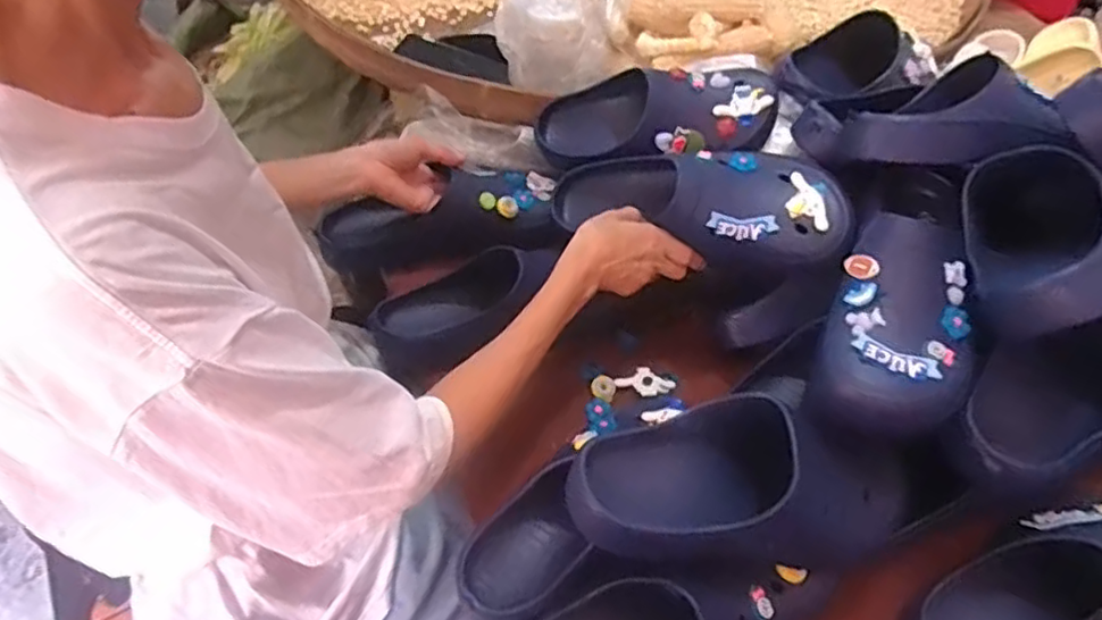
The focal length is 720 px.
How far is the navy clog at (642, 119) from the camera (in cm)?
77.4
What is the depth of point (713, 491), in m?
0.495
